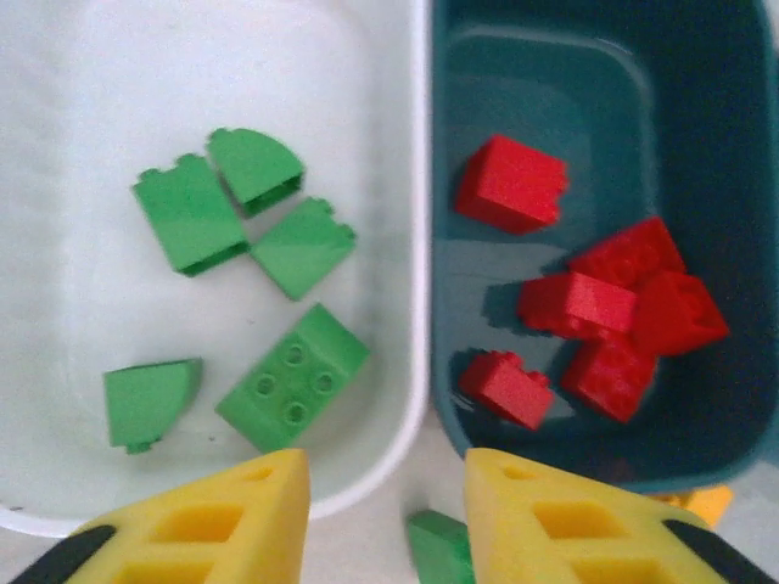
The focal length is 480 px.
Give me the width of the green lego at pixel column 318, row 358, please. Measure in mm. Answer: 31mm
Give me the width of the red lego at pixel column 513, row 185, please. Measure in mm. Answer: 46mm
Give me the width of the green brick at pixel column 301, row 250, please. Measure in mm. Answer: 38mm
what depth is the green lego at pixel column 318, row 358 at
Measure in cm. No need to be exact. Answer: 19cm
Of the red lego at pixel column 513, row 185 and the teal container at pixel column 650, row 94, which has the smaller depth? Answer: the red lego
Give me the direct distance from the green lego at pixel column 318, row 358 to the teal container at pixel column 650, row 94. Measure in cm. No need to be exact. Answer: 24cm
